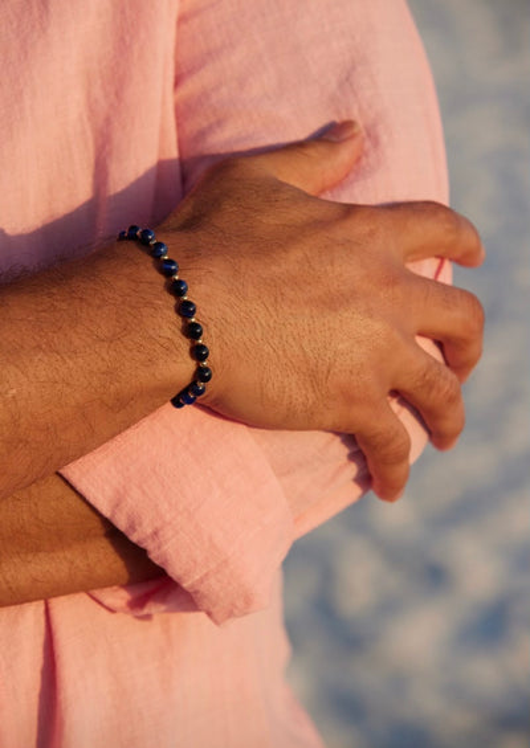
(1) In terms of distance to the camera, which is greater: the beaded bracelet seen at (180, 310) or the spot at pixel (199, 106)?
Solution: the spot at pixel (199, 106)
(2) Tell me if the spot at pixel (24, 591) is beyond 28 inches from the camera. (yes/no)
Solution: no
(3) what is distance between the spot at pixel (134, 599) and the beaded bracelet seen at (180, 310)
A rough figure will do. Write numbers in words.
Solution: five inches
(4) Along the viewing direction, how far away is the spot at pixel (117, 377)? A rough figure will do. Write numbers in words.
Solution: seventeen inches
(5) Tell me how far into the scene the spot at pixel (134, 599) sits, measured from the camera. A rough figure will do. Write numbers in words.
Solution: nineteen inches
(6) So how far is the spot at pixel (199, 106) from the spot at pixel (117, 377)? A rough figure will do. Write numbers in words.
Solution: five inches
